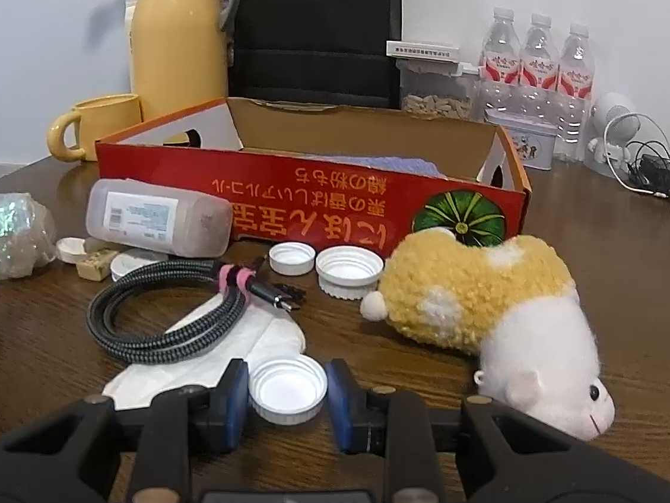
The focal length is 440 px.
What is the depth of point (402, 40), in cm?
64.2
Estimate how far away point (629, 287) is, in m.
0.27
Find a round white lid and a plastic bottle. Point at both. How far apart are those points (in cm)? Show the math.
Round white lid: at (291, 259), depth ≈ 29.1 cm
Plastic bottle: at (575, 82), depth ≈ 51.9 cm
Gap across the image ≈ 50.8 cm
Depth gap = 51.9 − 29.1 = 22.8 cm
Straight-line distance = √(gap across the image² + depth gap²) = √(50.8² + 22.8²) = 55.7 cm
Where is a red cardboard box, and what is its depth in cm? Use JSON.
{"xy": [281, 187], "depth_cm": 28.9}
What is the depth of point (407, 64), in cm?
54.3
